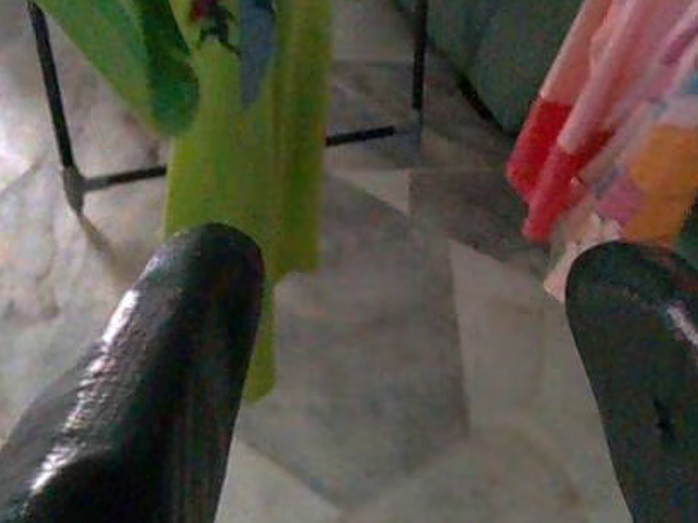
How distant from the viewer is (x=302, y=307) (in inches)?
36.53

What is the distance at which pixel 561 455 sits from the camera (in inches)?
34.24

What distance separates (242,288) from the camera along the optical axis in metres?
0.089

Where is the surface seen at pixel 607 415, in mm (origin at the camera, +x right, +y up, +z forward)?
(34, -20, 90)

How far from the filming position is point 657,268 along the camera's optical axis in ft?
0.262

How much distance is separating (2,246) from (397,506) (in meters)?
0.592

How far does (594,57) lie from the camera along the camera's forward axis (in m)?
0.646

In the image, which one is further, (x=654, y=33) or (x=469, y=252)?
(x=469, y=252)

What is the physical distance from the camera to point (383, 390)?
0.879 metres

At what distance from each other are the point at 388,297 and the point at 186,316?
897 millimetres

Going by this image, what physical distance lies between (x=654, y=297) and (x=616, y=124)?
58.5 cm

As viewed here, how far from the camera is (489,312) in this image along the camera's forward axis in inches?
38.61

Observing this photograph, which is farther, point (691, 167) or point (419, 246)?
point (419, 246)

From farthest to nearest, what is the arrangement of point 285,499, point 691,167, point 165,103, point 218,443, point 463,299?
1. point 463,299
2. point 285,499
3. point 691,167
4. point 165,103
5. point 218,443

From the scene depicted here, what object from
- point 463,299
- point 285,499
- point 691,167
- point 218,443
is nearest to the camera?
point 218,443

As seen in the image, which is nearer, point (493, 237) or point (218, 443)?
point (218, 443)

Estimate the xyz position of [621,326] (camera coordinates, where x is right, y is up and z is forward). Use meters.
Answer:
(0.033, -0.008, 0.083)

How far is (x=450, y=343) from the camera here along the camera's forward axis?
937 millimetres

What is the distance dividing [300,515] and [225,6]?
0.593 m

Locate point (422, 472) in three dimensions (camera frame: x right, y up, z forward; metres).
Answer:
(0.087, -0.247, 0.825)

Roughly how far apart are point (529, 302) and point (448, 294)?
0.402 feet

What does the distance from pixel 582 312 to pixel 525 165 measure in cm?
72.7

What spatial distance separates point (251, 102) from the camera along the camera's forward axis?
0.376 metres
